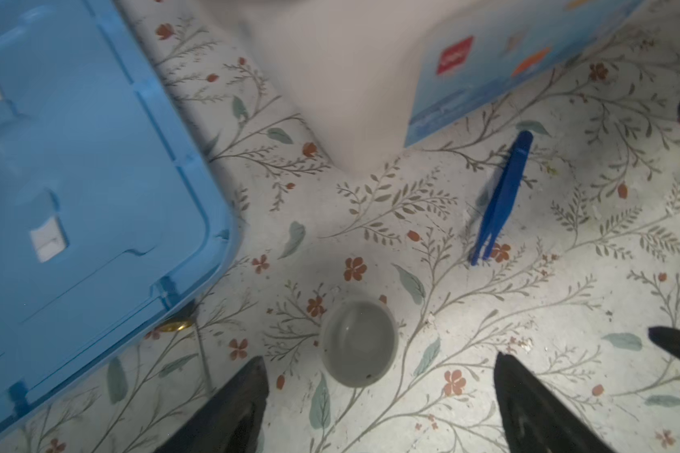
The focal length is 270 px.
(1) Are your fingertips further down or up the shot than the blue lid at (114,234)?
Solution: In the shot, the fingertips appear further down.
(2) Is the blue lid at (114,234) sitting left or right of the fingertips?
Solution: Left, I think.
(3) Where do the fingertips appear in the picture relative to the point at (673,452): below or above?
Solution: In the picture, the fingertips are above the point at (673,452).
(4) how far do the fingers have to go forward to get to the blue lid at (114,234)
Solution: The blue lid at (114,234) is 4.4 inches ahead.
